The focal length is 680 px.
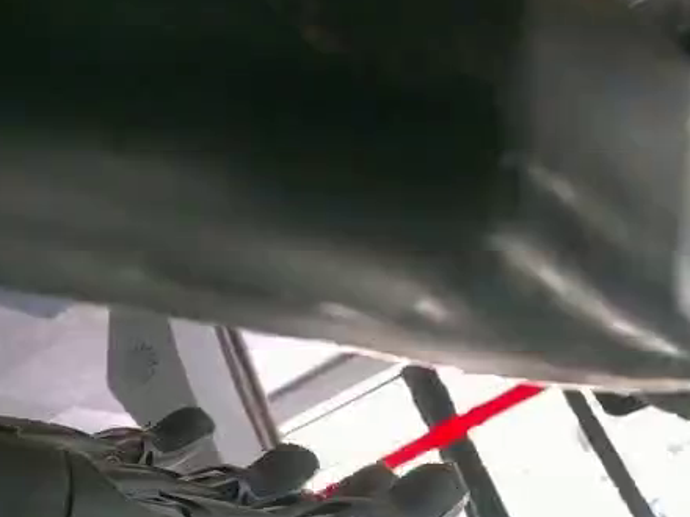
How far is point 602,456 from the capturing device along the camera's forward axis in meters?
3.036

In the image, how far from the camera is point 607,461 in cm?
302.4

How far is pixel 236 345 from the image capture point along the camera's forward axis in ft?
5.741

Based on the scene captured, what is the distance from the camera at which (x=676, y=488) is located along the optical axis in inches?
114.86

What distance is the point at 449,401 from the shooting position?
3279mm

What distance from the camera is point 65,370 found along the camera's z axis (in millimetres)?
2332

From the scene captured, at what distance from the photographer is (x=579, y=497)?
3049mm

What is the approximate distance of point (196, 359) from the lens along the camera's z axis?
1.431 meters
